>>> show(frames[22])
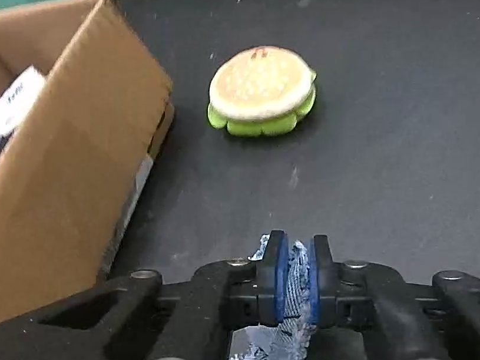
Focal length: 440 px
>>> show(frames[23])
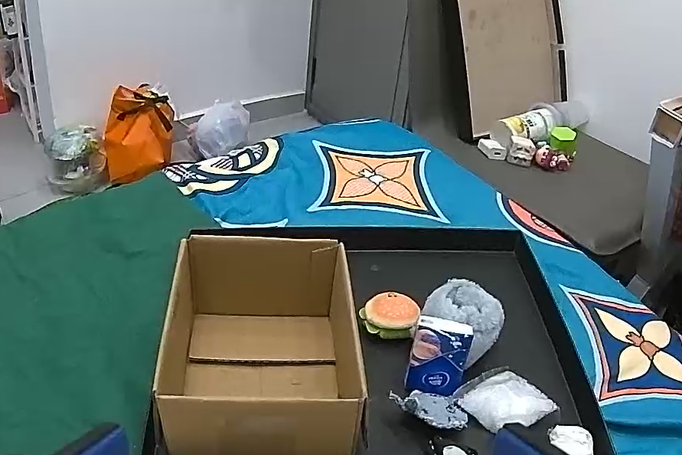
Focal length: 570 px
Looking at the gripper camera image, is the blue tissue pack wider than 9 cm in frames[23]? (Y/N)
N

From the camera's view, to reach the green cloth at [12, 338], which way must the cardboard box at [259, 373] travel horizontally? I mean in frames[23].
Left

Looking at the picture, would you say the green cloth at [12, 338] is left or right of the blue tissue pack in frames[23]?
Left

